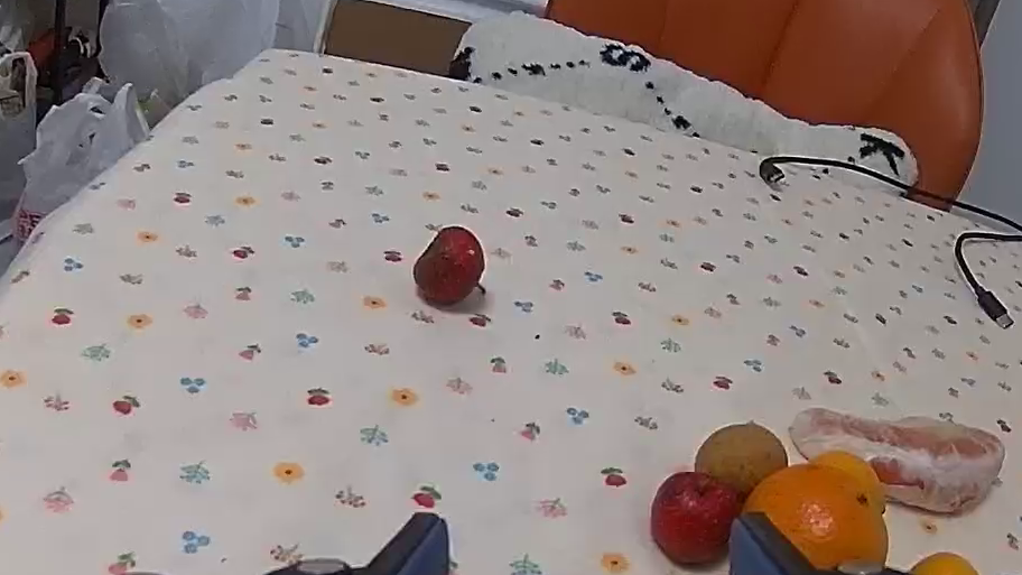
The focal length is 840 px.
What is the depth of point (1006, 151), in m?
1.523
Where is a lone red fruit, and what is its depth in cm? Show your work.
Position in the image: (449, 265)
Endpoints: (428, 304), (476, 237)
Span in the image = sqrt((476 - 428)**2 + (304 - 237)**2) = 82 px
True span ~ 2.8 cm
Distance from the camera = focal length * true span / span in the image = 840 * 2.8 / 82 = 28.7 cm
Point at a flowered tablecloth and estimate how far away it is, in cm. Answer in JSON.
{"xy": [178, 303], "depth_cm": 24.3}
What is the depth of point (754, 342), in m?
0.326
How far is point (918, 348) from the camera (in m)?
0.366
